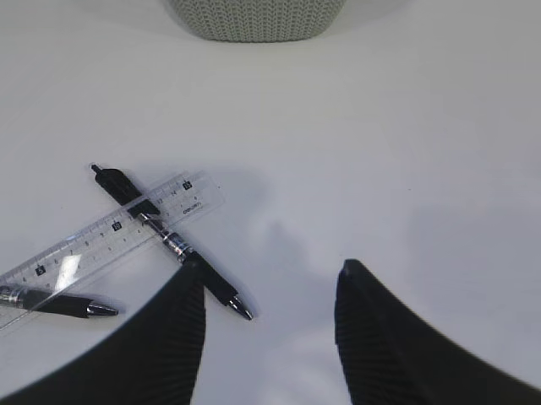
1. In the wrist view, how should the gripper be shifted to sit in line with the pen seen at 13,295?
147 mm to the left / 87 mm down.
2. Estimate the distance from the fingertips to the ruler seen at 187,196.
159 mm.
3. How far must you still advance to be level with the pen seen at 13,295?
101 mm.
